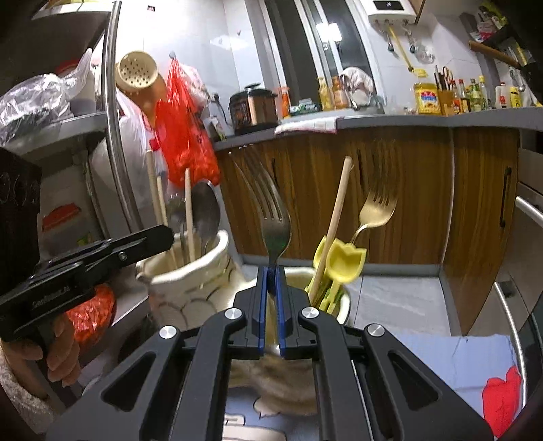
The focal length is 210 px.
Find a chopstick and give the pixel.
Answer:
(334, 221)

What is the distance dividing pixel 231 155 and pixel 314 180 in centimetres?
45.0

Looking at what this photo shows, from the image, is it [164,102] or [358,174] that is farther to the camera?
[358,174]

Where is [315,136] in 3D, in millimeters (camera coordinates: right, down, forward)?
(200, -370, 833)

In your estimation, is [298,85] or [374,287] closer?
[374,287]

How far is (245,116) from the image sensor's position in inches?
39.57

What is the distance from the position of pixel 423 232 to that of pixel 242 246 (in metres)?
1.020

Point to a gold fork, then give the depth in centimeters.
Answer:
(377, 207), 12.8 centimeters

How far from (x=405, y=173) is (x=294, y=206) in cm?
54.9

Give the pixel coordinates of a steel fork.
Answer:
(271,217)

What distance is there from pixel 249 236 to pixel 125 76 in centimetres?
109.3

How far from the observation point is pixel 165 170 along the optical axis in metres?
0.692

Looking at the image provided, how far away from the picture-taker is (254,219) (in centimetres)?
116.3

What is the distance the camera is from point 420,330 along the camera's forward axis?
1.964 ft

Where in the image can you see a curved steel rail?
[113,112]

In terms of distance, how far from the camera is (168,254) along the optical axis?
0.173 m

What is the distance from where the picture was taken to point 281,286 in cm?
9.7

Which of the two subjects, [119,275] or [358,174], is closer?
[119,275]

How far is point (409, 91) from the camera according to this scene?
0.885m

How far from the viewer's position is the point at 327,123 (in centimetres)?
75.8

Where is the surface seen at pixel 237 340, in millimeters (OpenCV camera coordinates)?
(-12, 44, 69)
